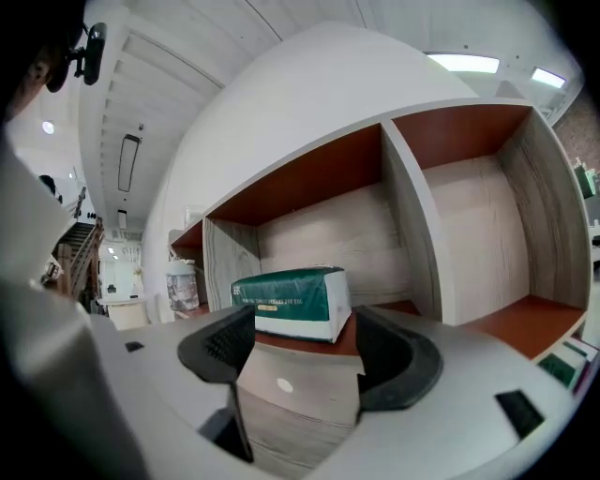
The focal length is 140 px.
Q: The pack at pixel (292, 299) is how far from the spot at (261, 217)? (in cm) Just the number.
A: 20.4
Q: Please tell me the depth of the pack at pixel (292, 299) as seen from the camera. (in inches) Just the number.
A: 5.6
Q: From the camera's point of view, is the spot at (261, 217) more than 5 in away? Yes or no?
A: Yes.
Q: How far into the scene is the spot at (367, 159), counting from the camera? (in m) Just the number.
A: 0.157
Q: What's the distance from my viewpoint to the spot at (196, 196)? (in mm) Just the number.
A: 585
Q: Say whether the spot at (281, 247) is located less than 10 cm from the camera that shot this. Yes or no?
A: No.
